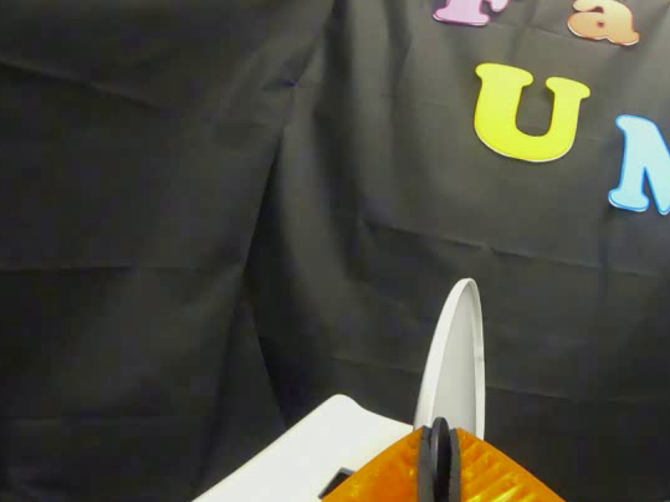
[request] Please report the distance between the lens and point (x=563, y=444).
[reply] Around 85.2 cm.
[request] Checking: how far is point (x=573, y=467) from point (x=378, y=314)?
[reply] Just about 75.5 cm.
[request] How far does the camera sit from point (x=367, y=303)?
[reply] 102.8 cm.
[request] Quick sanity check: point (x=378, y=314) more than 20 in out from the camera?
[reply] yes
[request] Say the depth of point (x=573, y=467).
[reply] 83.9 cm from the camera.
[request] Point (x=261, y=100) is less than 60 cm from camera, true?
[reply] no
